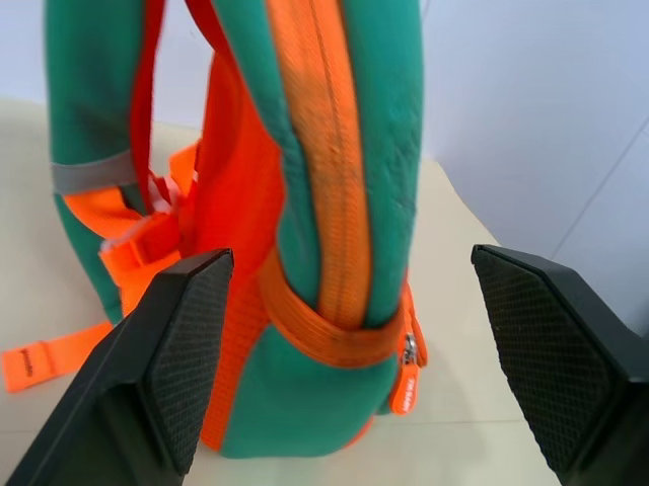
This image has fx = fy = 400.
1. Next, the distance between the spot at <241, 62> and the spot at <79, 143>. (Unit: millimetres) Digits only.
119
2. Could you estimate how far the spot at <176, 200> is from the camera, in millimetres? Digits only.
232
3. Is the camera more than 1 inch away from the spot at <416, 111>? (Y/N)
Y
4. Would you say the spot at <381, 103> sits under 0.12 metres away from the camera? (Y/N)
Y
